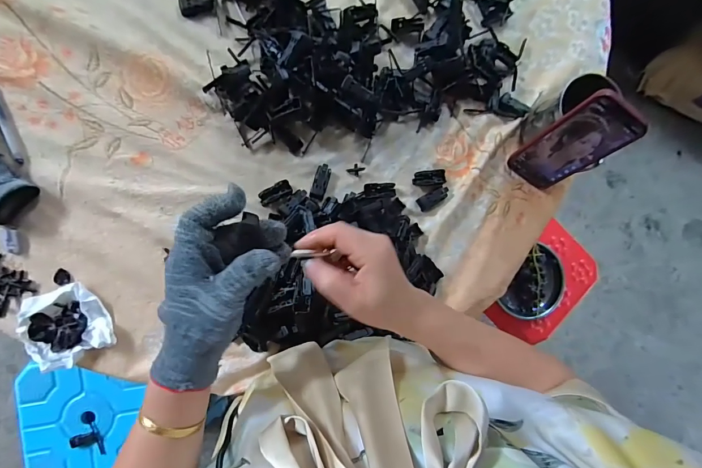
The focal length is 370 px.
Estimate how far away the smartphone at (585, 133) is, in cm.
48.6
